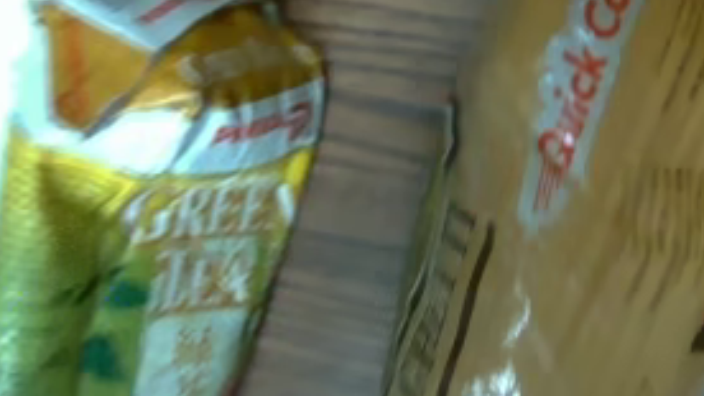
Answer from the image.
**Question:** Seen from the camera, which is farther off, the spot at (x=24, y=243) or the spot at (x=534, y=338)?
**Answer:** the spot at (x=24, y=243)

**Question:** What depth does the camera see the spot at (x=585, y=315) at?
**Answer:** 129 mm

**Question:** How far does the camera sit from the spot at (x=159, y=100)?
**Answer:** 150 mm

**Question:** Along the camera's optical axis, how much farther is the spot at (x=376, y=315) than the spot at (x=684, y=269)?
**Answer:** 74 mm

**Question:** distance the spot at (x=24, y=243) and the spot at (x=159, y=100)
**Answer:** 38 mm

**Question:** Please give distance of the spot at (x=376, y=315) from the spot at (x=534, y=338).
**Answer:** 78 mm

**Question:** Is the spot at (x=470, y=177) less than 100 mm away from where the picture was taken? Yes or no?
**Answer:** no

